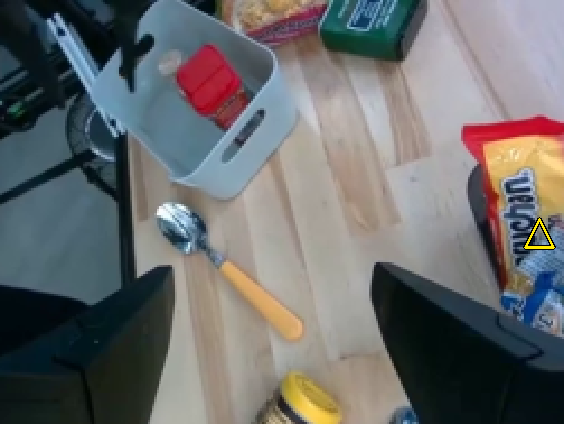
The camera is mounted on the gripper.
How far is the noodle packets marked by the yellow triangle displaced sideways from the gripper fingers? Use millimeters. 153 millimetres right
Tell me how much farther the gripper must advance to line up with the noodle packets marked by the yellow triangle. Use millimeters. 106 millimetres
